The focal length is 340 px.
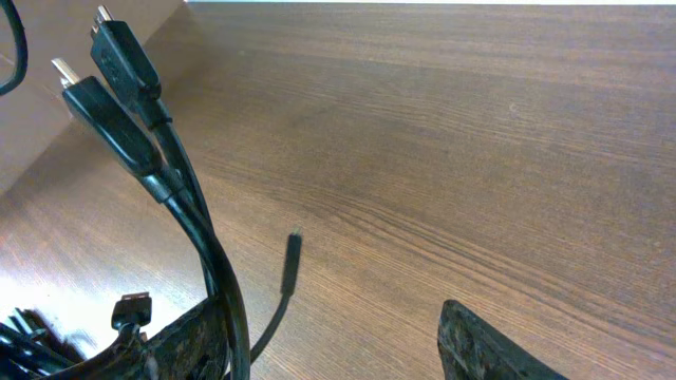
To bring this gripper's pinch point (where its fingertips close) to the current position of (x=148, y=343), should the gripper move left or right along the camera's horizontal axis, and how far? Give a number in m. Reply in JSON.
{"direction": "left", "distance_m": 0.036}

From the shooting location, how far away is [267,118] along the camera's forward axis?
57.5 centimetres

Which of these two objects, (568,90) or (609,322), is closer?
(609,322)

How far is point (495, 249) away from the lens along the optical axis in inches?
13.83

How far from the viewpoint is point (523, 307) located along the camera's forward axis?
1.041 feet

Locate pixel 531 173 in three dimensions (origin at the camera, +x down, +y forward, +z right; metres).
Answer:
(-0.018, 0.379, 0.219)

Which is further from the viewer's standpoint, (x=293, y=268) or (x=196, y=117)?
(x=196, y=117)

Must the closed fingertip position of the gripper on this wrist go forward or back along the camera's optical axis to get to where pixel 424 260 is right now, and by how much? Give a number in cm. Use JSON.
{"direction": "forward", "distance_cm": 27.6}

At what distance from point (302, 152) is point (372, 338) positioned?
0.907 ft

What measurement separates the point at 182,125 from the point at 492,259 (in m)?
0.577

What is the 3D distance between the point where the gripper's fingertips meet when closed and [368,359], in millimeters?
281

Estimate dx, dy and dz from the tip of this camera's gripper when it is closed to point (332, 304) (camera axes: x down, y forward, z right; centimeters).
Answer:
(9.3, 28.6, -0.3)

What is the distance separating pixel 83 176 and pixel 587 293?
2.702ft

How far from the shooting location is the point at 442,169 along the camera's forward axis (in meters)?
0.418

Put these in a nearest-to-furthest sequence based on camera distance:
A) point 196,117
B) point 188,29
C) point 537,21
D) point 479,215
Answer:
point 479,215
point 537,21
point 196,117
point 188,29

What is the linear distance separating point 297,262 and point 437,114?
0.269 meters

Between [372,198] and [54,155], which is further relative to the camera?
[54,155]

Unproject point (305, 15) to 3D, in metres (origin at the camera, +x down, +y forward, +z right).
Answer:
(-0.357, 0.699, -0.060)

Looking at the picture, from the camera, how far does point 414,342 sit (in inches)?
13.12

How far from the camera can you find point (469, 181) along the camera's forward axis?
15.70 inches

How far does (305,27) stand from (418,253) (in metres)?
0.515

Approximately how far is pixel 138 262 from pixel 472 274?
0.463 meters

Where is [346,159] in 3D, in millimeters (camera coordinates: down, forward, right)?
(-41, 476, 16)

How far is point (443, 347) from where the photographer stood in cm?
9.2

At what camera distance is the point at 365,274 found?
0.384 metres

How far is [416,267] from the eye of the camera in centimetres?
36.9

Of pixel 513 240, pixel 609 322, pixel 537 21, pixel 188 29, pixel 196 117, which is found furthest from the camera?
pixel 188 29
